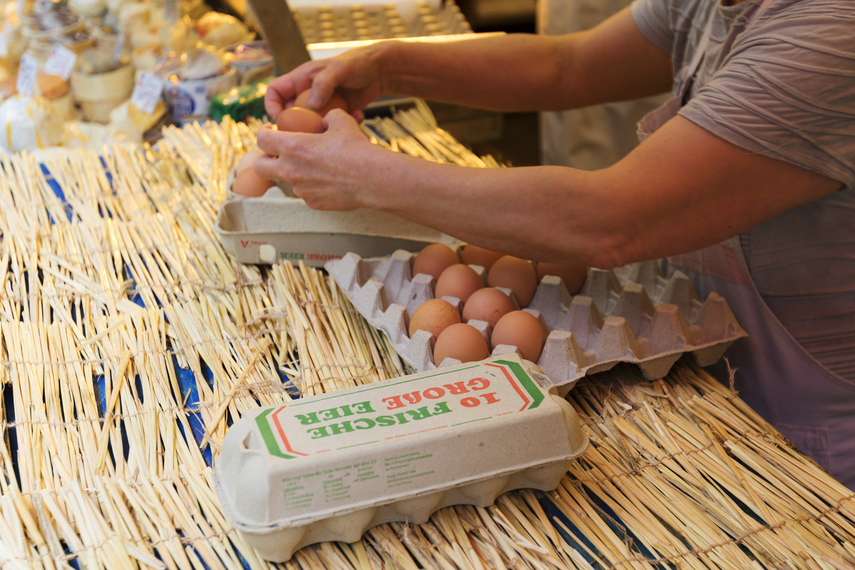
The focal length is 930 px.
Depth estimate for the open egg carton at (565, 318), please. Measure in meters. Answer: 0.81
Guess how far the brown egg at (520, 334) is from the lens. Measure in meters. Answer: 0.75
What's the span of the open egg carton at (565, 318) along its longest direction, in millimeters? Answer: 343
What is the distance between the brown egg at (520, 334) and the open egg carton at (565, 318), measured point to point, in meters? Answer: 0.08
